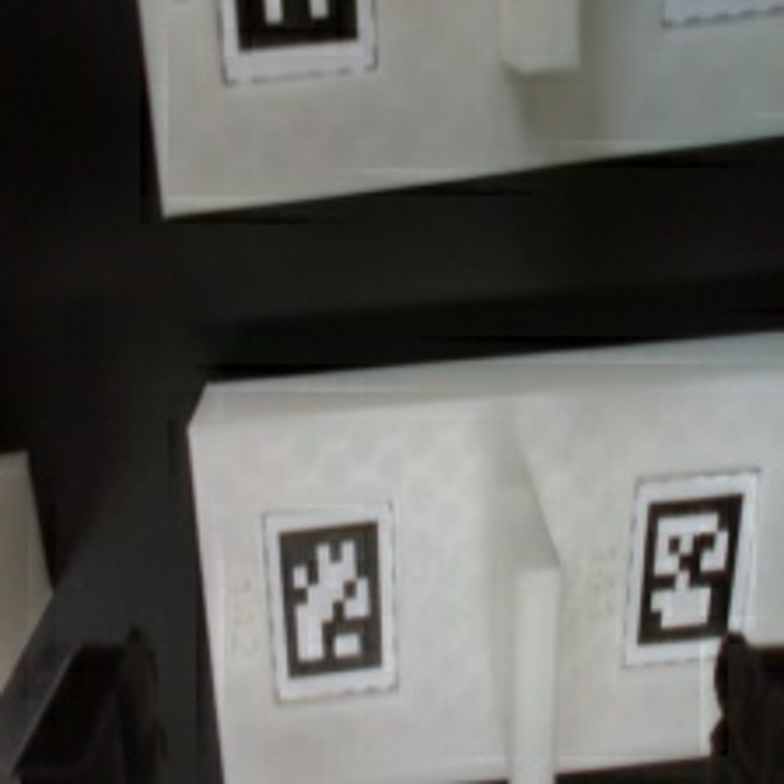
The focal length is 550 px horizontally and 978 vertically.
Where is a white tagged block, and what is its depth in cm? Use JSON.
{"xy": [691, 540], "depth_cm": 11.5}
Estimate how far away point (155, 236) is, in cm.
10.9
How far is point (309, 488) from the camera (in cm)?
10.9
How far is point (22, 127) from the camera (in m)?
0.104
